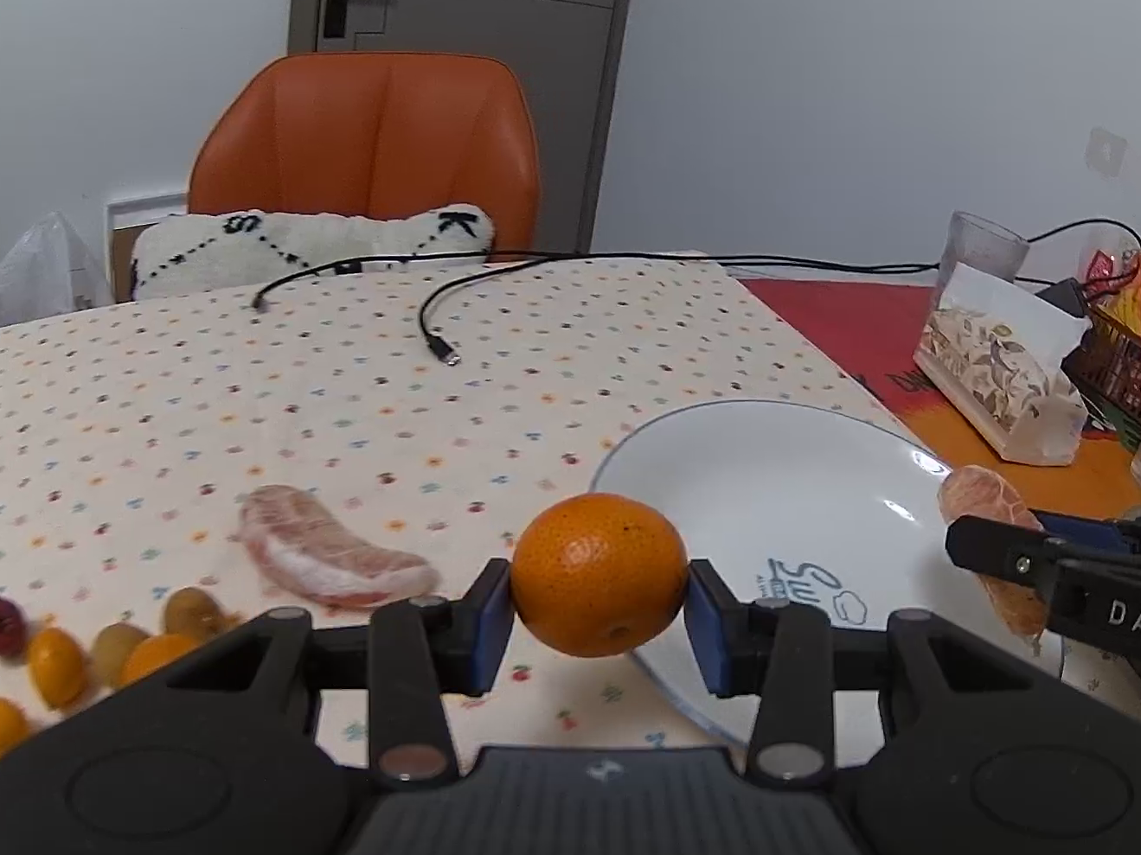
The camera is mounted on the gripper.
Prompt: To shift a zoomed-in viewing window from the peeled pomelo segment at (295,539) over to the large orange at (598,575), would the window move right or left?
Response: right

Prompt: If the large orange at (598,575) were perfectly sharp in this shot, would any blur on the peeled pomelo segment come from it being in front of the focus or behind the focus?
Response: behind the focus

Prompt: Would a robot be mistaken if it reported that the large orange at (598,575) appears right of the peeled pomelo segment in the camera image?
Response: no

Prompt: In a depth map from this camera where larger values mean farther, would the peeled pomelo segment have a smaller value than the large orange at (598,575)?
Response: no

